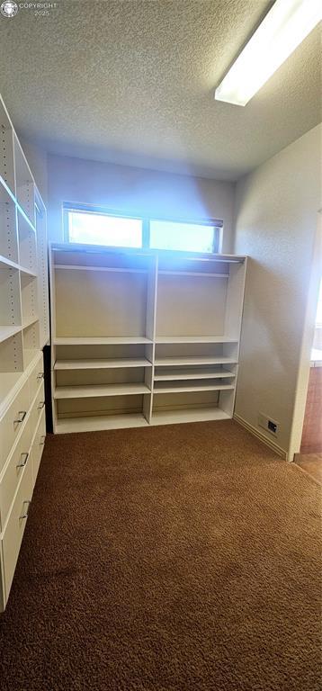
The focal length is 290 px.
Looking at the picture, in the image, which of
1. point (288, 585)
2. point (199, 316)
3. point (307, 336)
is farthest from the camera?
point (199, 316)

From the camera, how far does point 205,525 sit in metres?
1.72

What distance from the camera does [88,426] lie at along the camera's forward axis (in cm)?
291

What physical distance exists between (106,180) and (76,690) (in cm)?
332

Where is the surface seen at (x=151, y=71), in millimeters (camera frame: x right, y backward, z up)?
(-54, -1653, 1570)

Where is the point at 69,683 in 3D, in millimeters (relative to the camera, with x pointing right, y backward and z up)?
(-316, -999, -1170)

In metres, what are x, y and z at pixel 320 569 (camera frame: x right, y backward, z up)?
(0.82, -1.48, -1.15)

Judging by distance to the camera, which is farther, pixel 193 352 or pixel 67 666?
pixel 193 352

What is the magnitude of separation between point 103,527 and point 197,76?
268cm

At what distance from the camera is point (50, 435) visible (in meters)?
2.73

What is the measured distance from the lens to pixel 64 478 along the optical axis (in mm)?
2115

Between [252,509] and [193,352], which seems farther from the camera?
[193,352]

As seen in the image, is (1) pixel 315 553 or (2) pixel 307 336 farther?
(2) pixel 307 336

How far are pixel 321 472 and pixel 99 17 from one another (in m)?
3.16

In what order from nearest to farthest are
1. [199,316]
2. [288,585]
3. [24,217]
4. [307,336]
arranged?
[288,585] < [24,217] < [307,336] < [199,316]

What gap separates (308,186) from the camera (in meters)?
2.16

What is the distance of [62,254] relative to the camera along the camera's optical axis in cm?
275

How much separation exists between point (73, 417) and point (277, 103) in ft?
10.3

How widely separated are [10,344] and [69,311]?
136 centimetres

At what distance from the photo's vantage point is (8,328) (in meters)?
1.45

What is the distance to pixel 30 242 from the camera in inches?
78.0

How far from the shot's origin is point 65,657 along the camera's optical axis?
107 centimetres

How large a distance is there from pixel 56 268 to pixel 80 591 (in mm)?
2429
